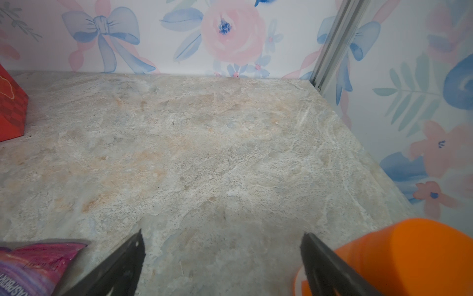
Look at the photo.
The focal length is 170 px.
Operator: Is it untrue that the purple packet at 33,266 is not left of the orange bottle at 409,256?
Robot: Yes.
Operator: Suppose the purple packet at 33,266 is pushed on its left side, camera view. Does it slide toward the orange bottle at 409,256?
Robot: Yes.
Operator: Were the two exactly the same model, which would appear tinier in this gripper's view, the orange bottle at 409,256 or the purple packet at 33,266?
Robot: The purple packet.
